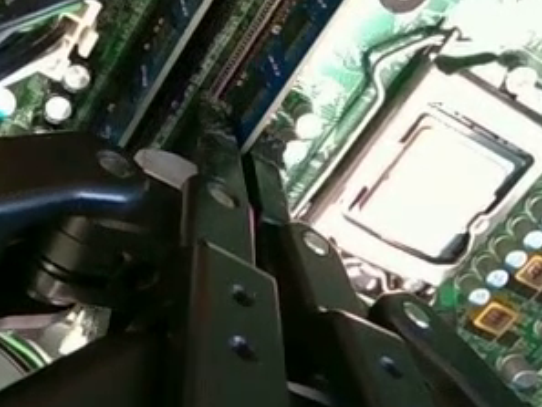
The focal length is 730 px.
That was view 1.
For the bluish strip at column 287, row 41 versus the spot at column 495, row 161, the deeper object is the spot at column 495, row 161.
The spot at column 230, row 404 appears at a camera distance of 7.5 centimetres.
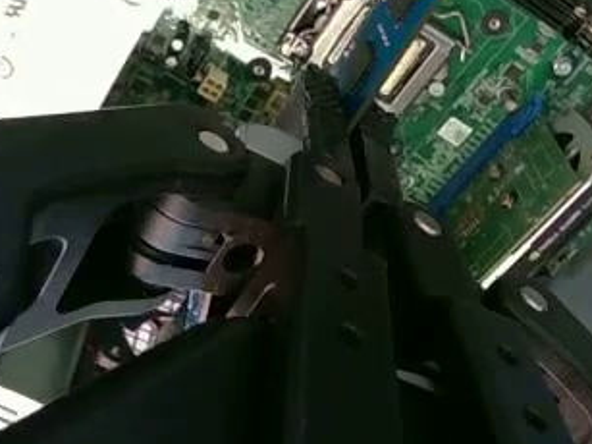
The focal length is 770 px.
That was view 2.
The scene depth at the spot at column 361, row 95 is 15.7 centimetres.
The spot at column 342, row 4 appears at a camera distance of 32.2 centimetres.
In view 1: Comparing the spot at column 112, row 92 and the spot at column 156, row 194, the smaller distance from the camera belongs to the spot at column 156, row 194.
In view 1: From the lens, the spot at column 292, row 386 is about 9.3 centimetres away.
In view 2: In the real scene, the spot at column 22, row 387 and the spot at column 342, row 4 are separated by 19.6 centimetres, point to point.
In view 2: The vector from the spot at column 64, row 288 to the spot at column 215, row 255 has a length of 2.3 centimetres.
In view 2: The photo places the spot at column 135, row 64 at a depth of 34.4 centimetres.
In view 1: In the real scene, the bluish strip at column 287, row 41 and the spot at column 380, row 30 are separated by 2.3 centimetres, point to point.
